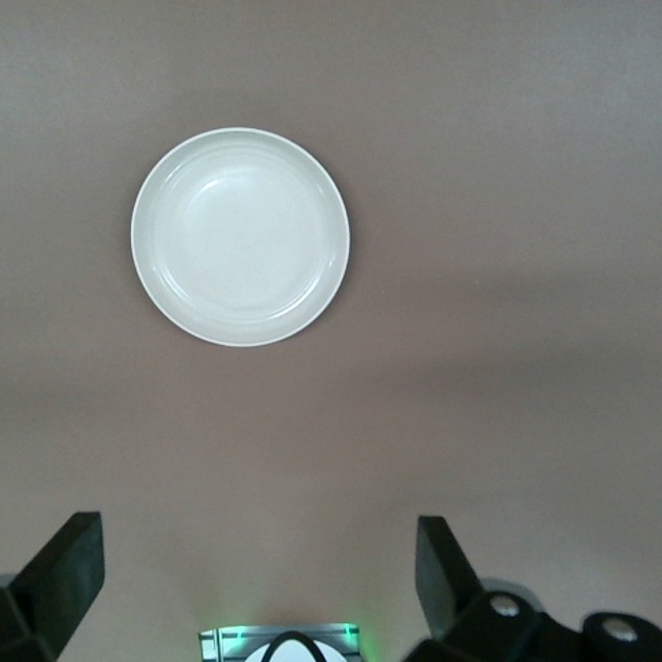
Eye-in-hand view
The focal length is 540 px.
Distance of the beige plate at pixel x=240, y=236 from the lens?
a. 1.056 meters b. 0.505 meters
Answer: b. 0.505 meters
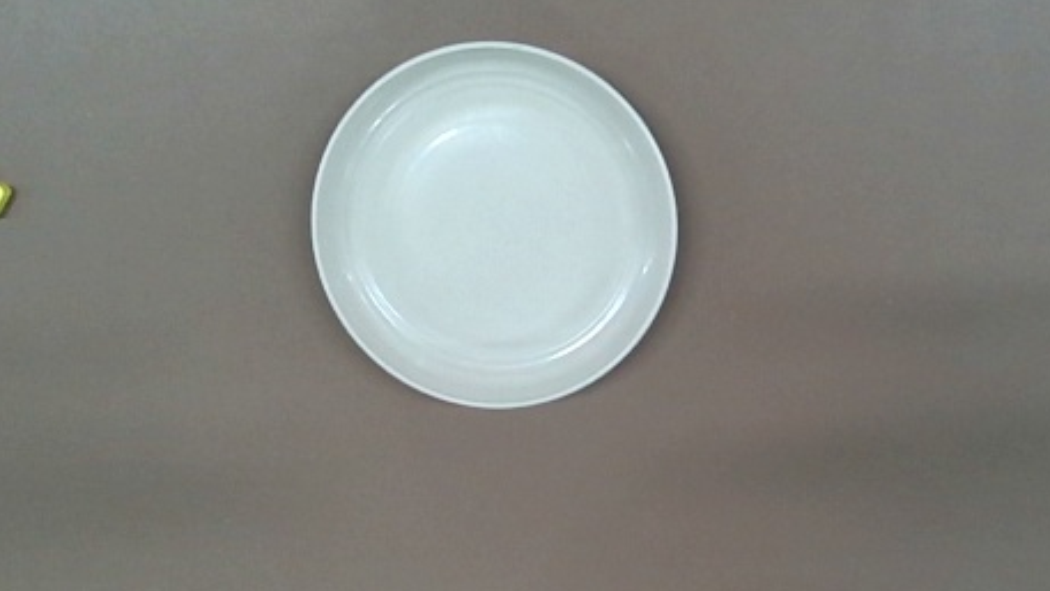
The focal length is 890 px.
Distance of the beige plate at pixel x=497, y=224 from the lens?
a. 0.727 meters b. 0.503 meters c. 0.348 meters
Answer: b. 0.503 meters
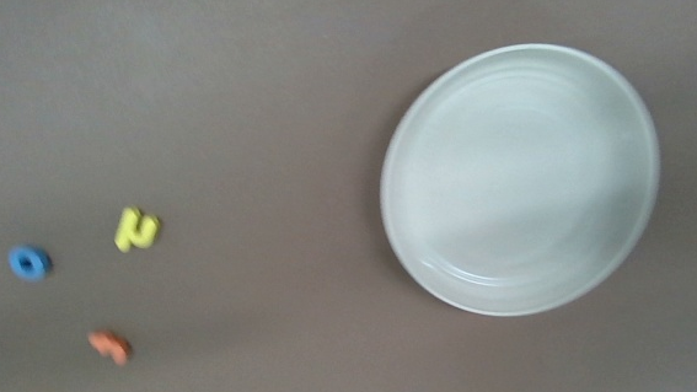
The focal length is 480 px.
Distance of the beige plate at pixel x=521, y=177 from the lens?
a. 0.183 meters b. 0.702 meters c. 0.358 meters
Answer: c. 0.358 meters
